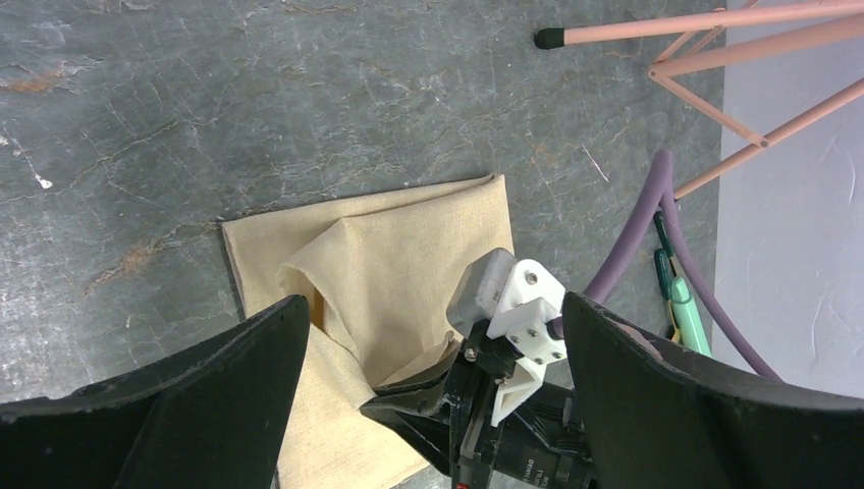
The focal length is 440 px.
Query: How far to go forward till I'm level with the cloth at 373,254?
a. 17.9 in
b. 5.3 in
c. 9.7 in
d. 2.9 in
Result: b
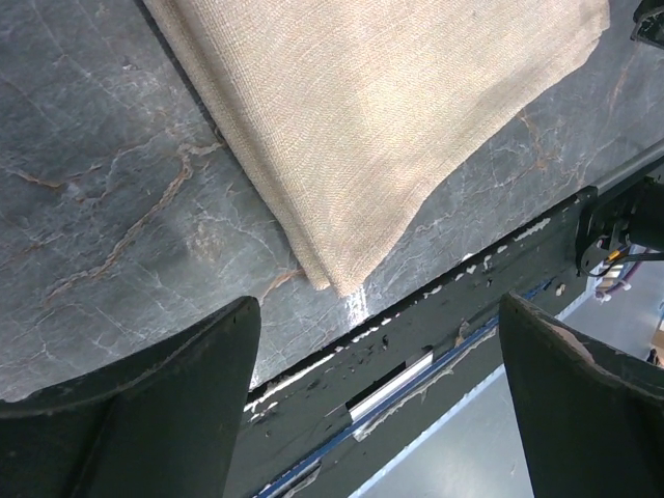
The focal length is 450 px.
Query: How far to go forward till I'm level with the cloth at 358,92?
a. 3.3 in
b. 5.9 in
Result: a
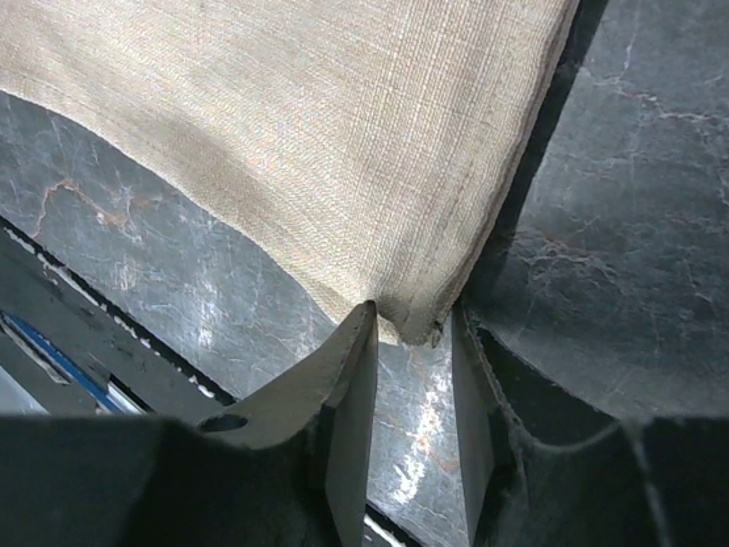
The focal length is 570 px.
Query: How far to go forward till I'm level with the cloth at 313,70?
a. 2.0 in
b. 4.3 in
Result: a
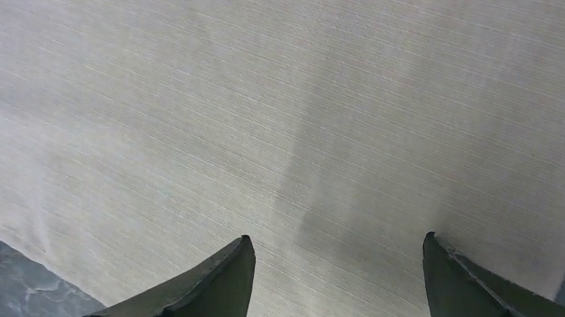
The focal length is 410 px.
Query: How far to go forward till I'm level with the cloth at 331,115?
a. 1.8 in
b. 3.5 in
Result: a
